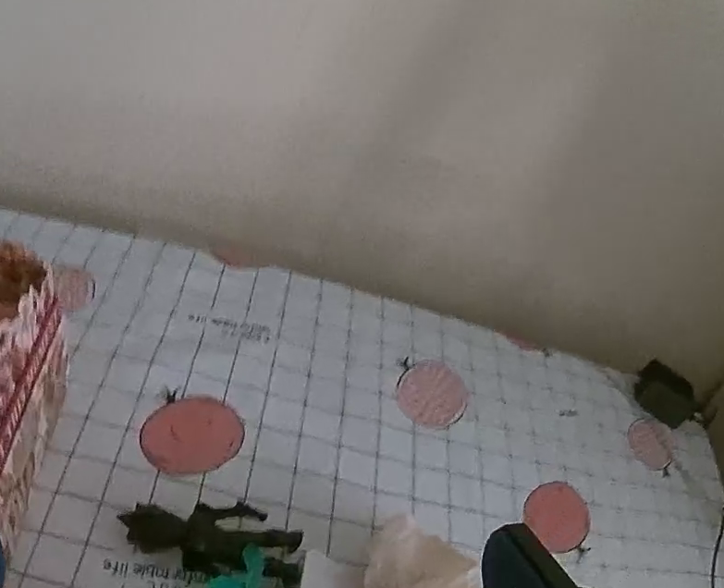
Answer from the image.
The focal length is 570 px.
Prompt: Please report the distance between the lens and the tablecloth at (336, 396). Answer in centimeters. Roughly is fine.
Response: 43 centimeters

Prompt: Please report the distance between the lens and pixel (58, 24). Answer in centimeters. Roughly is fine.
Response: 42 centimeters

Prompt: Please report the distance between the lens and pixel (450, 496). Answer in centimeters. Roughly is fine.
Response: 40 centimeters

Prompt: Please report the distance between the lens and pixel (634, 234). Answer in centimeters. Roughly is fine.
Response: 55 centimeters

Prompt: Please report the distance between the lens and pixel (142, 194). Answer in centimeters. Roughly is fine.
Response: 53 centimeters

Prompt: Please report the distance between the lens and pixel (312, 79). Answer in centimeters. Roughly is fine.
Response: 47 centimeters

